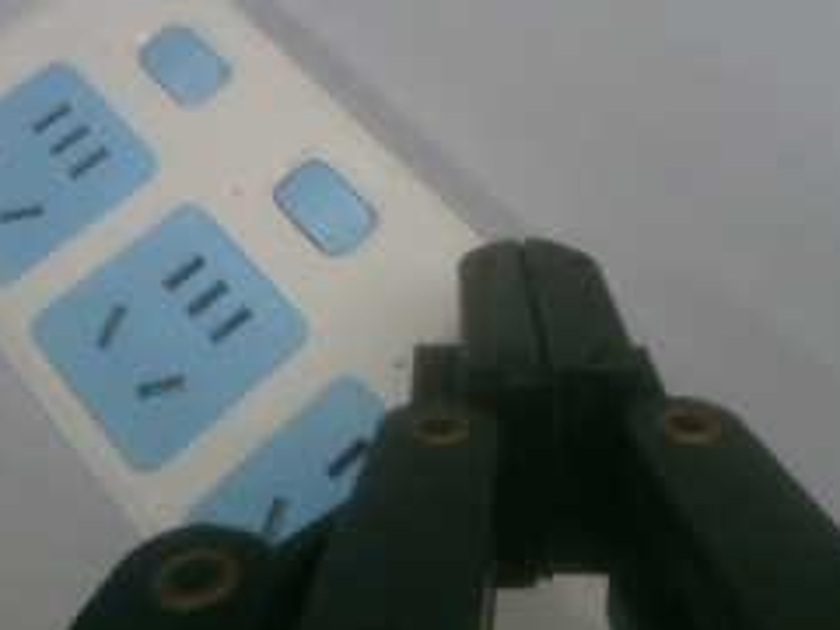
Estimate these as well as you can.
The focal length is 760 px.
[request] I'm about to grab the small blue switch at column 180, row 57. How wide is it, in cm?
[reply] 1.2 centimetres
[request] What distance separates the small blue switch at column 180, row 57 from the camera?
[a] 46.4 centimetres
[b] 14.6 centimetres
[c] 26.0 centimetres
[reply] [b]
